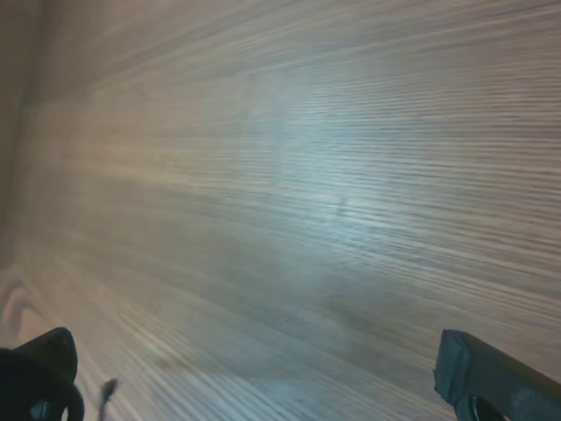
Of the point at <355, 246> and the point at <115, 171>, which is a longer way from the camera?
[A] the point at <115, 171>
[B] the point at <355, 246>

[A]

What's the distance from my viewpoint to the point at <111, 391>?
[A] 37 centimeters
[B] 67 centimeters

[A]

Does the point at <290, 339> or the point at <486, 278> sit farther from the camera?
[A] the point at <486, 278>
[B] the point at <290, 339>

[B]

